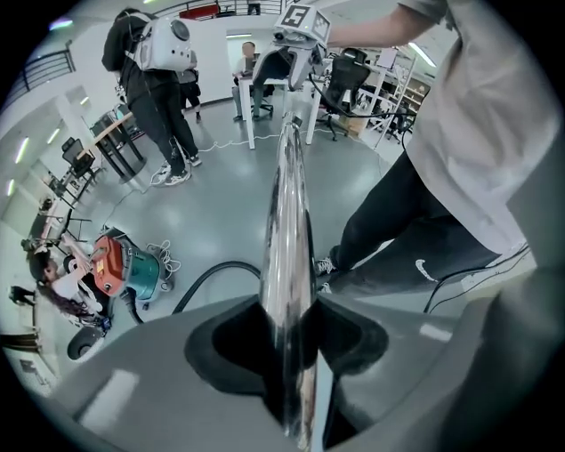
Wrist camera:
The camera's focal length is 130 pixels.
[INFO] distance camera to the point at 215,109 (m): 2.48
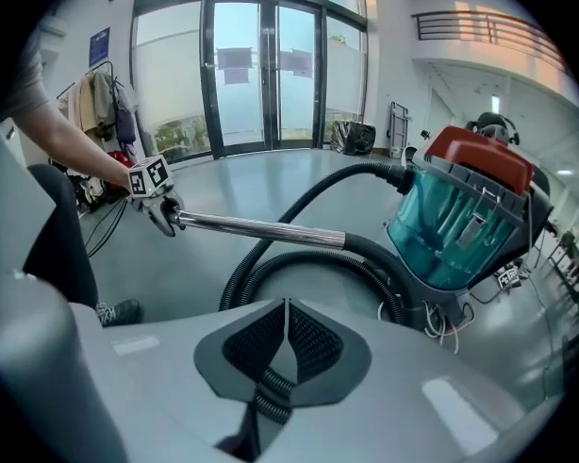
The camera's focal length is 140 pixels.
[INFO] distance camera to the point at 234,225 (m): 0.29
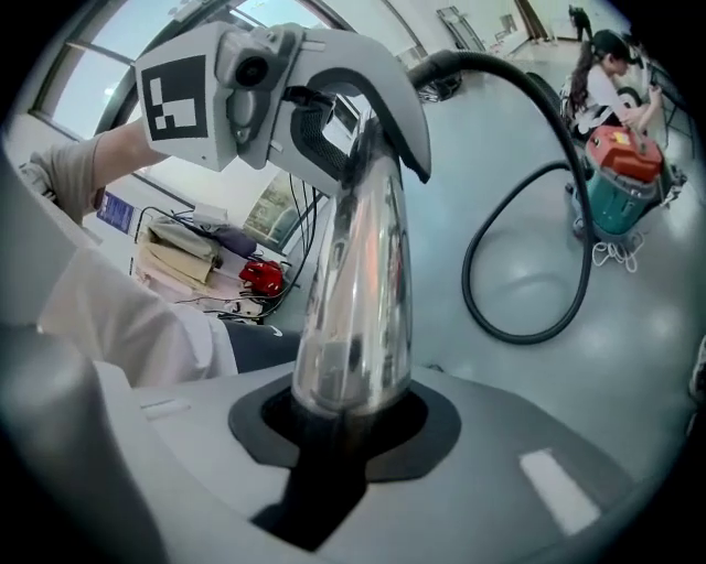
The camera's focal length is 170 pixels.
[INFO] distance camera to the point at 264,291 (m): 1.42
